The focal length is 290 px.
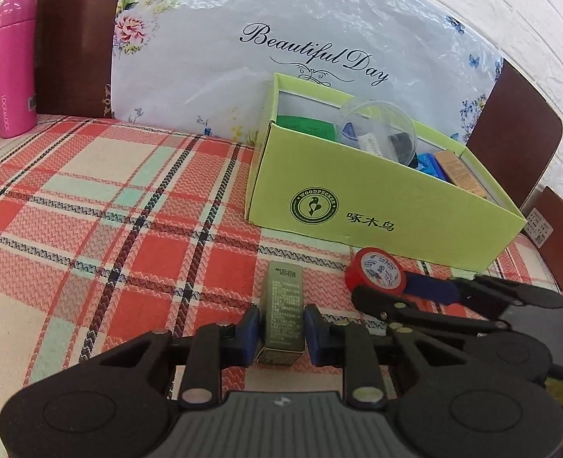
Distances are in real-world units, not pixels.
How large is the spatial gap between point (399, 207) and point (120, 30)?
354mm

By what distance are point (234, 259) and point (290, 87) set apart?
0.683 feet

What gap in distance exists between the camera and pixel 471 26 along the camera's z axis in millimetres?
250

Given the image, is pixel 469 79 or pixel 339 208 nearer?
pixel 339 208

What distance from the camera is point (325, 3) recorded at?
0.785 feet

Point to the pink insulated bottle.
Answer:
[13, 66]

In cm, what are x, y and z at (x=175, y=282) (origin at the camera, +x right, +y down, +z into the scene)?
(-6.8, 3.4, 17.5)

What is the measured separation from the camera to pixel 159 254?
0.608 ft

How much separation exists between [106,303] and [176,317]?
0.05 meters

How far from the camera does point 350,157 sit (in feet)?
0.61

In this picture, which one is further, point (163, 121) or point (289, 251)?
point (163, 121)

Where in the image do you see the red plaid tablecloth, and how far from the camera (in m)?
(90, 226), 0.182 m

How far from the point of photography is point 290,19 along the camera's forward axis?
252mm

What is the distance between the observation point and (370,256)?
218 mm

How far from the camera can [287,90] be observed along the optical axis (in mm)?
299

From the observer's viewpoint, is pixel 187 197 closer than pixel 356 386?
No

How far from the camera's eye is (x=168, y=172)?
0.824 feet

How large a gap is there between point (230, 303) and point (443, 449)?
15.3cm

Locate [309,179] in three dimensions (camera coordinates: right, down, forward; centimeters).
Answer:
(2.0, -3.5, 20.0)

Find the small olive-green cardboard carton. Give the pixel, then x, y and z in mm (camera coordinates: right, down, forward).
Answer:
(281, 312), at (0, 43, 145)
